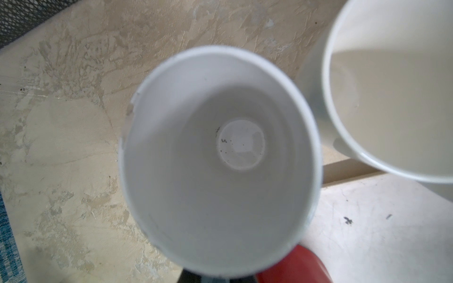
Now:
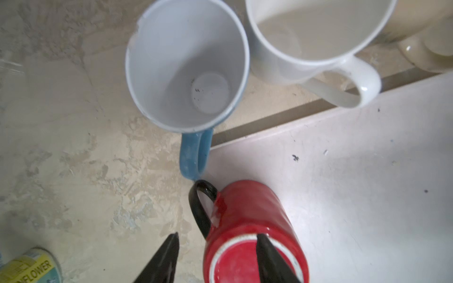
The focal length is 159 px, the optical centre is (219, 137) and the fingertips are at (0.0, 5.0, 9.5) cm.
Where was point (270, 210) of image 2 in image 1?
out of view
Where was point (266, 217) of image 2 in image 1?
out of view
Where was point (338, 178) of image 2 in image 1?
[406, 249]
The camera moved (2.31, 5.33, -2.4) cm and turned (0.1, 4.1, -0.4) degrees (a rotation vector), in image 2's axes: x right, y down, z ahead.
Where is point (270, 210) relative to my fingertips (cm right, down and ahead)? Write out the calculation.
In image 1: out of view, so can't triangulate
Depth by eye ≈ 14.1 cm
Right of the camera ≈ 4.6 cm
Down from the camera ≈ 6.1 cm
From the fingertips = (right, down, depth) − fingertips = (4.6, 6.1, 14.1) − (0.0, 5.0, 9.5) = (4.6, 1.1, 4.6) cm
Is that point where the fingertips would close? no
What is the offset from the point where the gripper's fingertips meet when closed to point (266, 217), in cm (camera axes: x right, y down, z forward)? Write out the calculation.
In image 1: out of view, so can't triangulate
Depth by eye ≈ 13.1 cm
Right of the camera ≈ 4.0 cm
Down from the camera ≈ 6.2 cm
From the fingertips = (right, down, depth) − fingertips = (4.0, 6.2, 13.1) − (0.0, 5.0, 9.5) = (4.0, 1.2, 3.6) cm
Is that point where the fingertips would close? no
